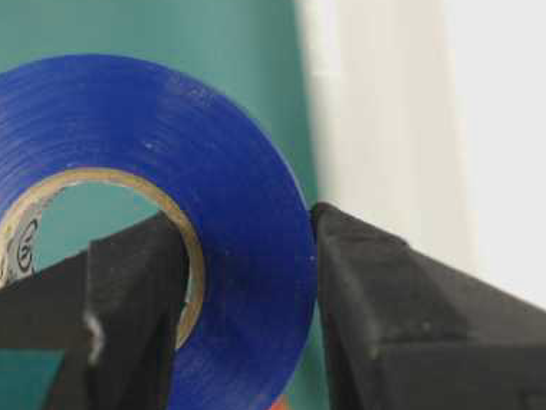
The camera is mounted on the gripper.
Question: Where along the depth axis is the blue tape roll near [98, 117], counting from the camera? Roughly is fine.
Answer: 15 centimeters

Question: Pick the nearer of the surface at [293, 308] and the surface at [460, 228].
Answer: the surface at [293, 308]

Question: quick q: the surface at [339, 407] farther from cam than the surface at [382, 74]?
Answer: no

